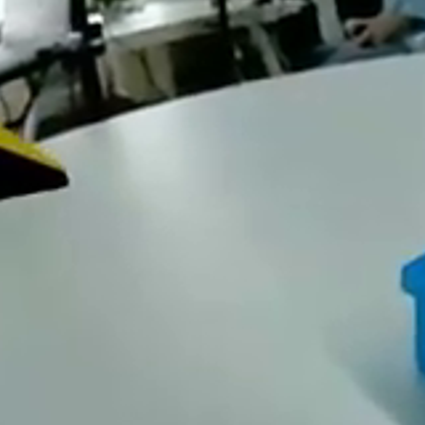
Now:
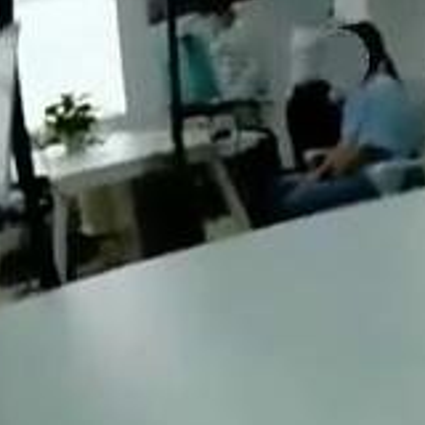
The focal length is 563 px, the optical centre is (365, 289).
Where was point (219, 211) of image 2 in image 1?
[258, 74]
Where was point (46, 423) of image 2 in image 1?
[108, 214]
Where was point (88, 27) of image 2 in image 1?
out of view
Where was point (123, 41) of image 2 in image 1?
out of view
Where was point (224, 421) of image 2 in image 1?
[280, 204]
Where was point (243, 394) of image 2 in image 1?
[297, 186]
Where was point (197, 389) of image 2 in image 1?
[254, 182]
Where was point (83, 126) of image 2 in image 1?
out of view
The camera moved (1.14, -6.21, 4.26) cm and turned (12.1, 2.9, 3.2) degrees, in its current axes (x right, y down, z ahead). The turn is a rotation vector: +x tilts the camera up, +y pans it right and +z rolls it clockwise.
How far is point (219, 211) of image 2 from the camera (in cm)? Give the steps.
Same point in image 1: (258, 74)
Lens distortion: too large to triangulate
Depth ≈ 240.8 cm
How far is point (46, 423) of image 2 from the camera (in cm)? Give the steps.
Same point in image 1: (108, 214)
Lens distortion: too large to triangulate
Depth ≈ 37.0 cm
